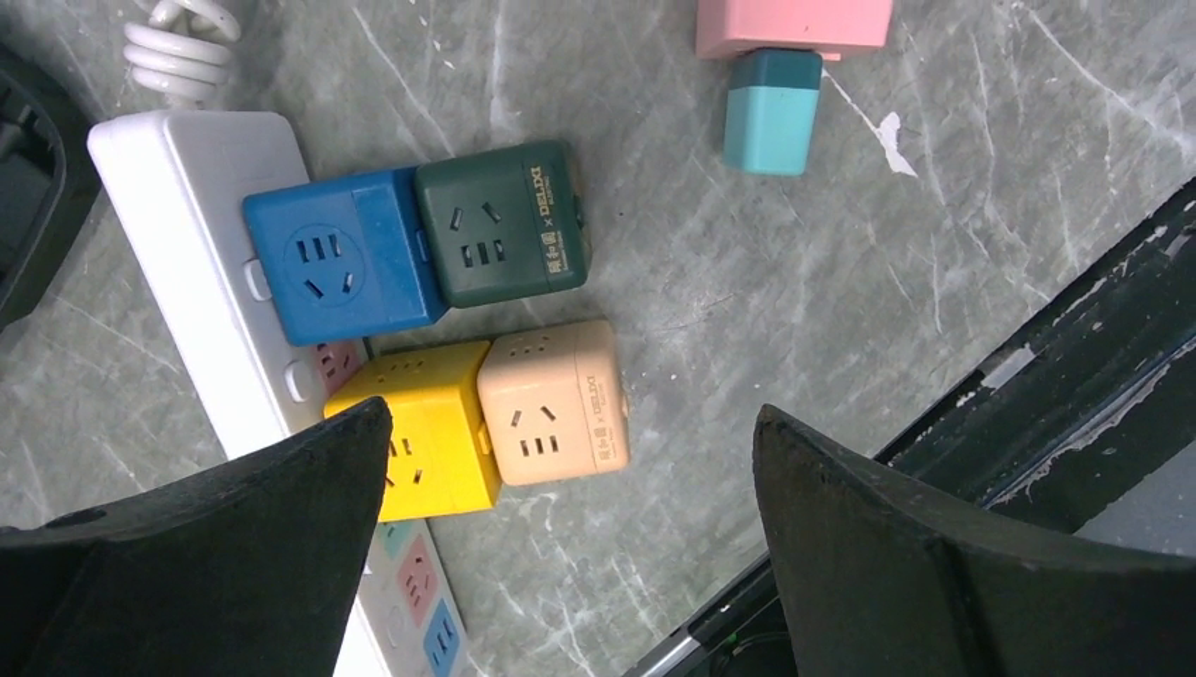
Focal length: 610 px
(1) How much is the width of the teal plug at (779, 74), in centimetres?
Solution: approx. 3 centimetres
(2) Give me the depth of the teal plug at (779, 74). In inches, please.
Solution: approx. 9 inches
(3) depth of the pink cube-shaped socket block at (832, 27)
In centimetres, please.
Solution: approx. 21 centimetres
